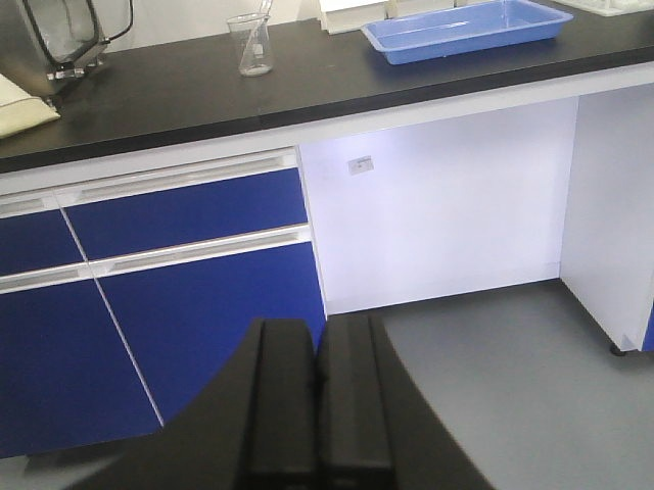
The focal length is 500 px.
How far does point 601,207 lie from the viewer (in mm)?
1164

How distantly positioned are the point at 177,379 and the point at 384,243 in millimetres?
611

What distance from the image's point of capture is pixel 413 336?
1320 mm

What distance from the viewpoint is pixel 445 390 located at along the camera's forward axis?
1168mm

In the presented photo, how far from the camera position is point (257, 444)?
0.254ft

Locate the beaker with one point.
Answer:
(252,46)

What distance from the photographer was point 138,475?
0.063 meters

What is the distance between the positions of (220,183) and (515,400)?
0.802 metres

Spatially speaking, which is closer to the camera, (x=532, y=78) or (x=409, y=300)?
(x=532, y=78)

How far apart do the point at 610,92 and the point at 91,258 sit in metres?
1.066

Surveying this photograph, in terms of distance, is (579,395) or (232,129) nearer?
(232,129)

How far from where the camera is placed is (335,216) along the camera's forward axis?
1.272 m

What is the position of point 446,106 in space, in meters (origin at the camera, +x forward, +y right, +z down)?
(0.772, 0.189, -0.184)

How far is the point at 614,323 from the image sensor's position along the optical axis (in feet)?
3.899

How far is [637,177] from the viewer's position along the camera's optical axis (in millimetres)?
1013

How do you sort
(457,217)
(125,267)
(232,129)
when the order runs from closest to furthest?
(232,129) → (125,267) → (457,217)

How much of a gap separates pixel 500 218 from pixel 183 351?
2.791ft

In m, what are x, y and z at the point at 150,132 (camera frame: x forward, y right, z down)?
(0.756, -0.258, -0.143)
